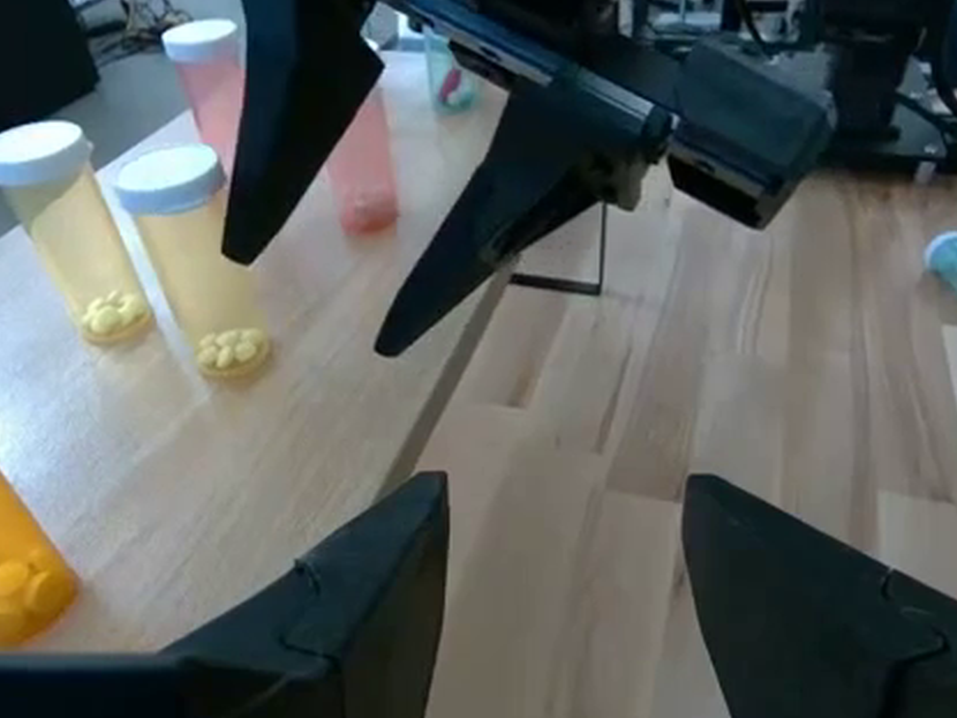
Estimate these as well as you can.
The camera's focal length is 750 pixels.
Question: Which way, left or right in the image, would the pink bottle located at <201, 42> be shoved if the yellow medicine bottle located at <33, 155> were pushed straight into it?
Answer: Right

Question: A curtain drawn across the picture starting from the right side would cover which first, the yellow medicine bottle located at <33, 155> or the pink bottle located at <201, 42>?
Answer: The pink bottle

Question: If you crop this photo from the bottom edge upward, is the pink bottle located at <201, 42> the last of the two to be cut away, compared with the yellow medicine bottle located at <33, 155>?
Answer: Yes

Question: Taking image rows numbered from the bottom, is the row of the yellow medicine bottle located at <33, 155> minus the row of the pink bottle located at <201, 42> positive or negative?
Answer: Negative

